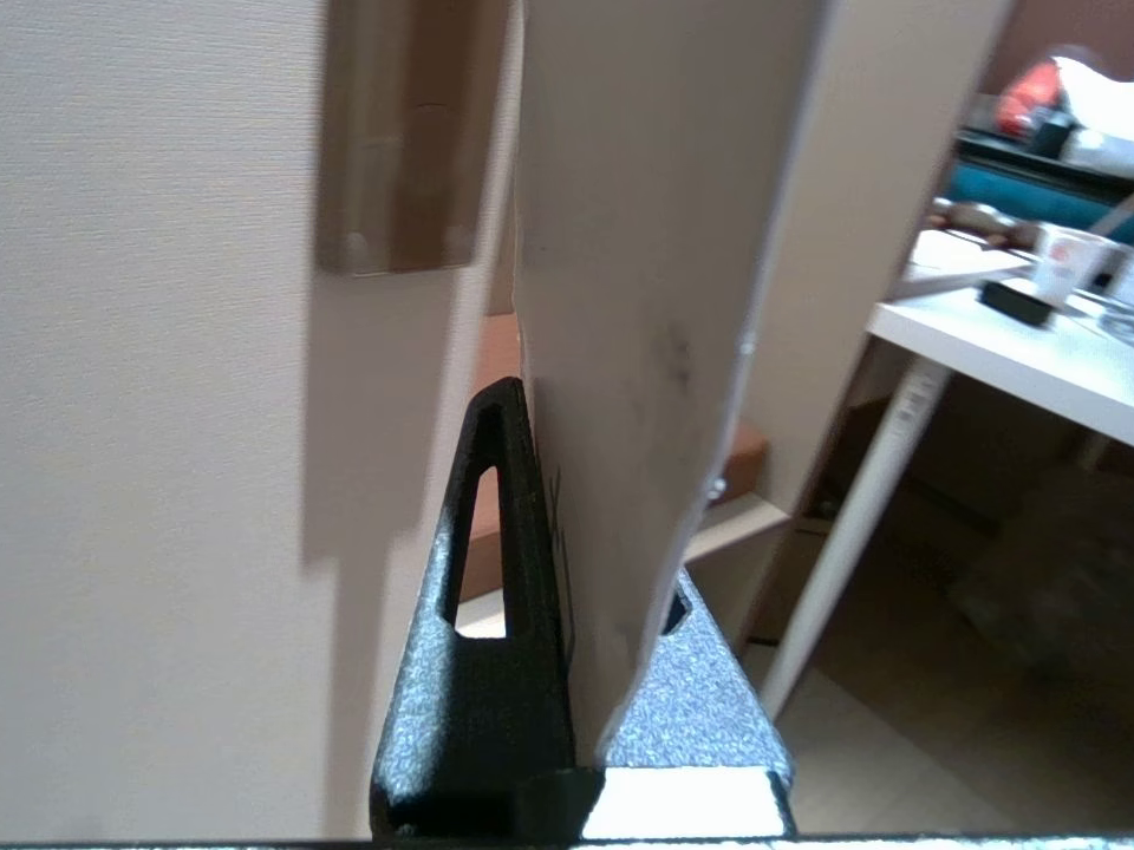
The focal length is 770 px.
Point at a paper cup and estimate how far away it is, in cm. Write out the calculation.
Position in the image: (1070, 249)
Opposite edges: (1057, 307), (1081, 230)
Apparent span = √((1081 - 1057)² + (307 - 230)²) = 81 px
Real span ≈ 9.5 cm
Depth = focal length · real span / apparent span = 770 · 9.5 / 81 = 90.3 cm
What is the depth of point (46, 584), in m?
0.316
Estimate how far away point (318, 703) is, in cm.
46.4
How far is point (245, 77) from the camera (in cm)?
27.0
